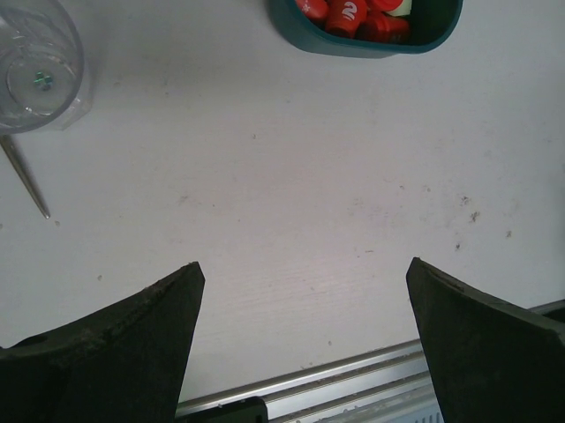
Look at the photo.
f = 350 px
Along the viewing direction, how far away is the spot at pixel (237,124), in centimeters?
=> Roughly 30.7 centimeters.
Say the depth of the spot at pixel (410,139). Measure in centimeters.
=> That's 36.6 centimeters.
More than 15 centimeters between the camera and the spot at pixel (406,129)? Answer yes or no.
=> yes
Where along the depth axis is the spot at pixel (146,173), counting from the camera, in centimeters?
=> Around 28.8 centimeters.
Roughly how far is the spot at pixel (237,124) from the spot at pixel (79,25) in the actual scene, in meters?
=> Roughly 0.139 meters.
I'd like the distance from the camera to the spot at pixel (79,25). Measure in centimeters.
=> It's about 25.9 centimeters away.
